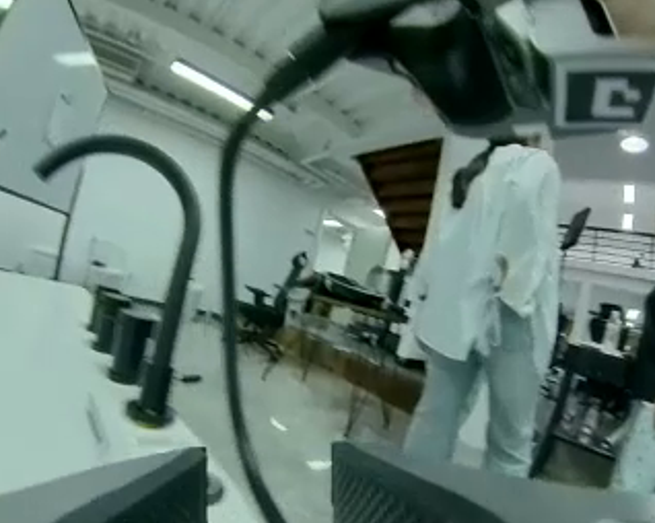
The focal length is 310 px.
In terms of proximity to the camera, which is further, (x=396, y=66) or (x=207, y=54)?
(x=207, y=54)

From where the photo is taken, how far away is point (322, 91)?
3265 millimetres

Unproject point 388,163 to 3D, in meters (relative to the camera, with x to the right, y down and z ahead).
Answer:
(0.799, -1.263, 4.053)

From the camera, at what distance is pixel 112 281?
2801 millimetres

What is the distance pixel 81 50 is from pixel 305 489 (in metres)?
2.314

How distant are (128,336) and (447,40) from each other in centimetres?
38.8

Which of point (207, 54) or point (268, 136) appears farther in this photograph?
point (268, 136)

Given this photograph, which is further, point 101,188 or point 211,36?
point 101,188

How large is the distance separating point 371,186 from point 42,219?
4.179 meters

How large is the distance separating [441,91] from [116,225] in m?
4.001

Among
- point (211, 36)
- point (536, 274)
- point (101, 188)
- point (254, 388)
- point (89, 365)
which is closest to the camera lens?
point (89, 365)

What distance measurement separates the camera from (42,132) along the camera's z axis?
1.022 metres

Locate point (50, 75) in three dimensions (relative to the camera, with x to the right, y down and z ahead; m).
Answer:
(-1.151, -0.879, 0.943)

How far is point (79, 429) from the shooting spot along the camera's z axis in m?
0.221

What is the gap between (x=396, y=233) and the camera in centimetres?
474.2

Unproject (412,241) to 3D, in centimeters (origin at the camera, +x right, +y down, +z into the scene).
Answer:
(124.1, -29.1, 459.0)

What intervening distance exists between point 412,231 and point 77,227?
4.362 meters

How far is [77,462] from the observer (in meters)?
0.183

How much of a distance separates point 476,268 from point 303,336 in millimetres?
2661

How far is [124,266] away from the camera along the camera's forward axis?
3231mm

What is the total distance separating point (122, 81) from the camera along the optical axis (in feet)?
9.436

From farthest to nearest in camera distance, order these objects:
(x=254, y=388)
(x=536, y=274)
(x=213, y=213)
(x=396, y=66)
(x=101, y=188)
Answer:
1. (x=213, y=213)
2. (x=101, y=188)
3. (x=254, y=388)
4. (x=536, y=274)
5. (x=396, y=66)

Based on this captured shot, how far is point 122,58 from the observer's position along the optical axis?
2.592 metres
